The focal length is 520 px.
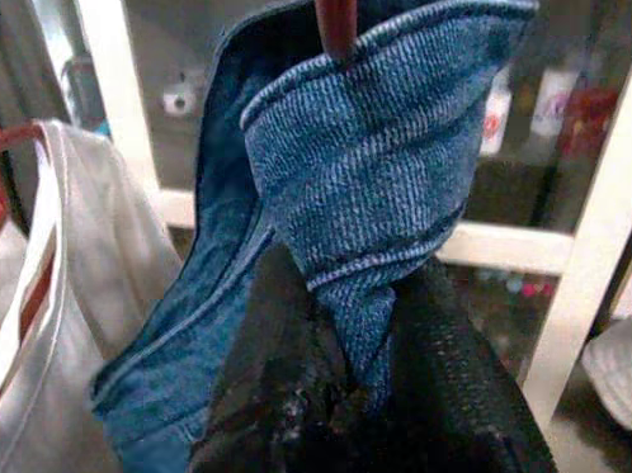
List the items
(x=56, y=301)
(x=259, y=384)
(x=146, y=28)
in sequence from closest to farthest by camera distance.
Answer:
1. (x=259, y=384)
2. (x=56, y=301)
3. (x=146, y=28)

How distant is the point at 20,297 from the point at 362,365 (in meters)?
0.226

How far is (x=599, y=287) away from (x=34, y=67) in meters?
1.003

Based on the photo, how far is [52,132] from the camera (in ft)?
0.889

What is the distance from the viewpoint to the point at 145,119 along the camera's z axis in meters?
0.700

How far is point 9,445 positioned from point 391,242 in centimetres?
23.9

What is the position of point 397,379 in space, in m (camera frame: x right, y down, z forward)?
(0.010, 0.018, 0.066)

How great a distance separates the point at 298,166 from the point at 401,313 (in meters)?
0.024

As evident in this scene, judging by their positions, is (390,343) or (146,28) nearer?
(390,343)

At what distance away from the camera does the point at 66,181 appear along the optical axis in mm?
270

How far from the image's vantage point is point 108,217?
312mm

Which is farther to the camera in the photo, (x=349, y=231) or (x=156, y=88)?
(x=156, y=88)

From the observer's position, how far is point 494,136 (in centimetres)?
66.8

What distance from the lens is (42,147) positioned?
273mm

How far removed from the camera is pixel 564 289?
693 millimetres

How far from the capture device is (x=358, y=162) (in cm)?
6.5

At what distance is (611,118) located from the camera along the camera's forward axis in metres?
0.579

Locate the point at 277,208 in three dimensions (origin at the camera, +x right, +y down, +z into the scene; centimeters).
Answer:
(-0.5, -0.4, 7.1)

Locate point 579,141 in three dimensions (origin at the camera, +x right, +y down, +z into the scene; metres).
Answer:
(0.324, -0.117, 0.632)

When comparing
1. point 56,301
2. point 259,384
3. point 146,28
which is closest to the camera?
point 259,384

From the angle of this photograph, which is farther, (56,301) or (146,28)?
(146,28)

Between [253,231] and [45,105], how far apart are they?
1.025 meters

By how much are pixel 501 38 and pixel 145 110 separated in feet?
2.279
